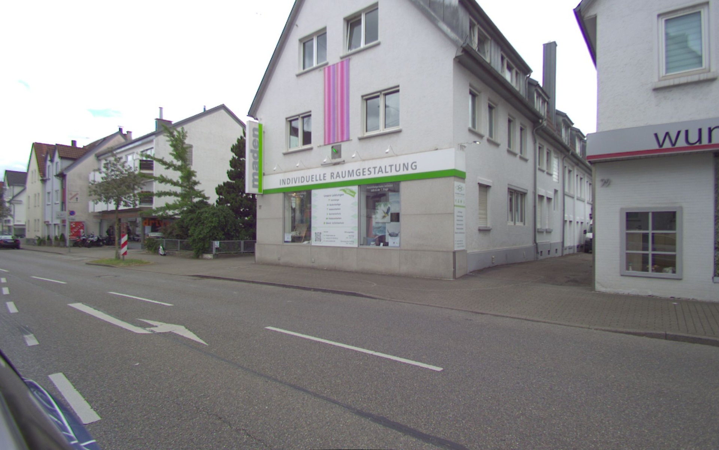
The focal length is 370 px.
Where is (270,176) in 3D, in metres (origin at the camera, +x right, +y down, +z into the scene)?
(-3.65, -2.03, 16.48)

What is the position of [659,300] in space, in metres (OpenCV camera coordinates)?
(6.26, 1.53, 7.66)

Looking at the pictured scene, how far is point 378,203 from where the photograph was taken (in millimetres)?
13314

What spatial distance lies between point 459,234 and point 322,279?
4.44 metres

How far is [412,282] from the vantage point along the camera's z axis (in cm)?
1075

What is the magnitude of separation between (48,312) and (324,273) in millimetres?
7806

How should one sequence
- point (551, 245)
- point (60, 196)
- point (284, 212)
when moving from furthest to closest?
point (60, 196)
point (551, 245)
point (284, 212)

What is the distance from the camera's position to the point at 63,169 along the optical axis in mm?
39838

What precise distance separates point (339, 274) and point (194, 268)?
7139 mm

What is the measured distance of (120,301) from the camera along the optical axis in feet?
27.0

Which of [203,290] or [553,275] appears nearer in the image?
[203,290]

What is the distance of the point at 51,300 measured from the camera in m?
8.40

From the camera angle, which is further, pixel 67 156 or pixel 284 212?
pixel 67 156

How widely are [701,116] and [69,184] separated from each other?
154 feet

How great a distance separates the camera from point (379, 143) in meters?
12.8

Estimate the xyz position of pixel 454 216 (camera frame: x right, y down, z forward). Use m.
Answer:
(2.96, -0.19, 11.06)

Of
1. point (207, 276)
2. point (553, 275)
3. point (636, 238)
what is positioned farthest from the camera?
point (207, 276)

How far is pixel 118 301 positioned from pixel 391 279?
7073 millimetres

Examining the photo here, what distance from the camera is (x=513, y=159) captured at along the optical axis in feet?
51.2

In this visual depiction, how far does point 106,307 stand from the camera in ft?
24.8

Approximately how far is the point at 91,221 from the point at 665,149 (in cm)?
4622

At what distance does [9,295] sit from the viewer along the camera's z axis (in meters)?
9.22

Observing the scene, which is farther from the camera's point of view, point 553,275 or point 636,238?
point 553,275
